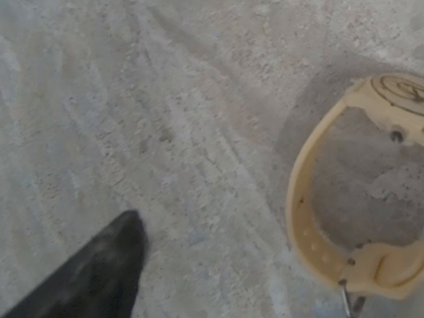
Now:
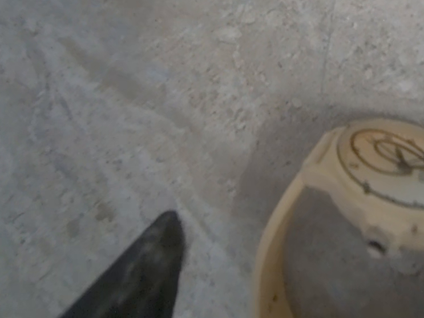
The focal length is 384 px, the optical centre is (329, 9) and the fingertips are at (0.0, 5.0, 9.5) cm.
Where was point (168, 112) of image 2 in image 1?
[217, 64]
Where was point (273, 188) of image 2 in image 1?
[284, 124]
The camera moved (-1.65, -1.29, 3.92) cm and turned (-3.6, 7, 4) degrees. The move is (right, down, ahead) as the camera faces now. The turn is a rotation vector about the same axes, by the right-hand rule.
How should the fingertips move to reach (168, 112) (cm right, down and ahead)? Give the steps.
In image 1: (217, 64)
Lens distortion: small
Corrected for the turn = (217, 64) rotated by (3.6, -7, -4) degrees = (169, 51)
Disparity in y = 51 − 112 = -61 px
Pixels from centre = 51 − 9 = 42 px
Depth = (focal length × move down − pixels from centre × move ahead) / disparity = (384 × (-1.29) − 42 × 3.92) / (-61) = (-495.36 − 164.64) / (-61) = -660 / (-61) = 10.8 cm
Right of the camera ≈ -4.5 cm
Down from the camera ≈ 2.7 cm
From the fingertips = (right, down, depth) − fingertips = (-4.5, 2.7, 10.8) − (0.0, 5.0, 9.5) = (-4.5, -2.3, 1.3) cm
Is that point where the fingertips would close? no
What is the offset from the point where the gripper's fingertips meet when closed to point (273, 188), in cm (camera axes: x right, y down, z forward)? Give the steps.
In image 1: (284, 124)
Lens distortion: small
Corrected for the turn = (284, 124) rotated by (3.6, -7, -4) degrees = (244, 105)
Disparity in y = 105 − 188 = -83 px
Pixels from centre = 105 − 9 = 96 px
Depth = (focal length × move down − pixels from centre × move ahead) / disparity = (384 × (-1.29) − 96 × 3.92) / (-83) = (-495.36 − 376.32) / (-83) = -871.68 / (-83) = 10.5 cm
Right of the camera ≈ -1.5 cm
Down from the camera ≈ 4.6 cm
From the fingertips = (right, down, depth) − fingertips = (-1.5, 4.6, 10.5) − (0.0, 5.0, 9.5) = (-1.5, -0.4, 1.0) cm
Is that point where the fingertips would close? maybe
